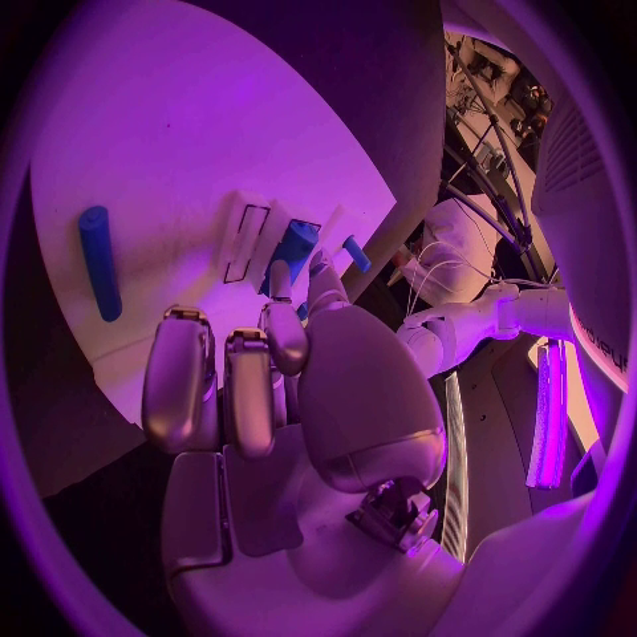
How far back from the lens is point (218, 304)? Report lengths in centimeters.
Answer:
15.4
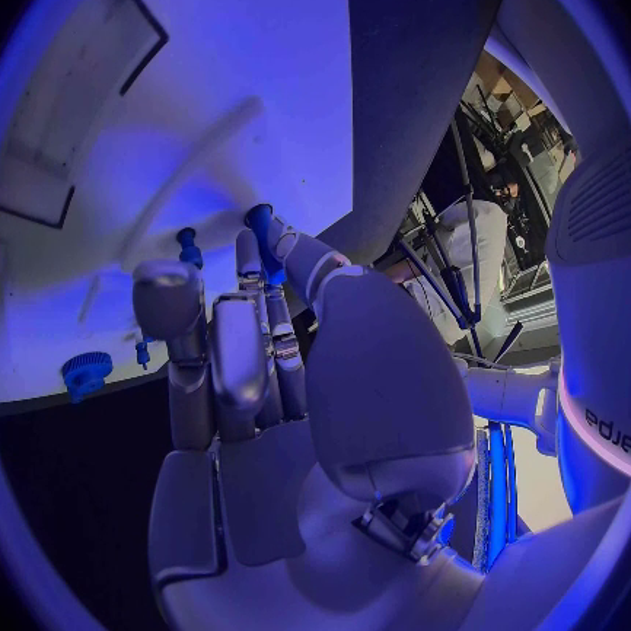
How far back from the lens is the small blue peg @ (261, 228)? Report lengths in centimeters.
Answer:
11.8
